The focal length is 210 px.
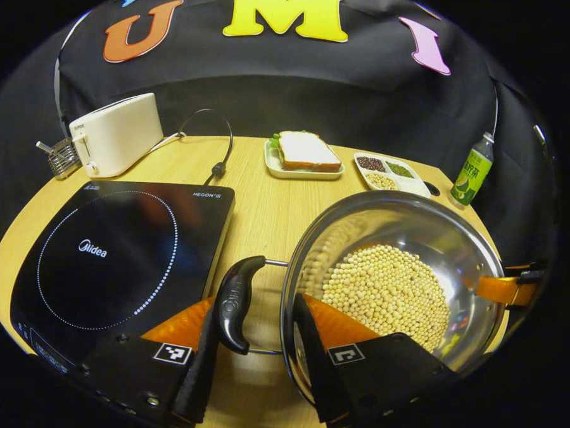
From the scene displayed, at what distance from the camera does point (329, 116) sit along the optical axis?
496 millimetres

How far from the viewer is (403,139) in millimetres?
525

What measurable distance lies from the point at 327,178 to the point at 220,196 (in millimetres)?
194

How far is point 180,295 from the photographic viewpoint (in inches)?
4.96

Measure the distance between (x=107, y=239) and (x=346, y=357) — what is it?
8.82 inches

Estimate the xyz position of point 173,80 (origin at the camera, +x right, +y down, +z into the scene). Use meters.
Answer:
(-0.300, -0.428, 0.383)

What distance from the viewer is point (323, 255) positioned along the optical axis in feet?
0.590

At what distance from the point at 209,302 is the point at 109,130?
370mm

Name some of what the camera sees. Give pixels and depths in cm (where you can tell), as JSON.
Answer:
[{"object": "pot", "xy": [401, 223], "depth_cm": 20.5}, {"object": "wire rack", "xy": [62, 156]}, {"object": "induction cooktop", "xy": [116, 248], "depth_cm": 14.0}, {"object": "sandwich", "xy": [306, 156], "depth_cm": 33.0}, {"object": "table", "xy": [255, 210], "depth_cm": 26.6}, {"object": "white toaster", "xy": [116, 135], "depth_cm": 24.8}]

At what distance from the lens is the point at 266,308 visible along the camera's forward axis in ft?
0.562

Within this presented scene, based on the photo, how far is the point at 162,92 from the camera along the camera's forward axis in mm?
402

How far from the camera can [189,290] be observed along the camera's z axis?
5.14 inches

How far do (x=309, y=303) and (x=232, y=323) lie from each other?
0.172 feet

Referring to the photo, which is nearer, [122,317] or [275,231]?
[122,317]

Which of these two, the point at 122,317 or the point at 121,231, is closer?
the point at 122,317

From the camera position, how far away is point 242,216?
255 millimetres

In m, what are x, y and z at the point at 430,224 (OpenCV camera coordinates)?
(0.172, 0.013, 0.193)

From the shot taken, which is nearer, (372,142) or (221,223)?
(221,223)
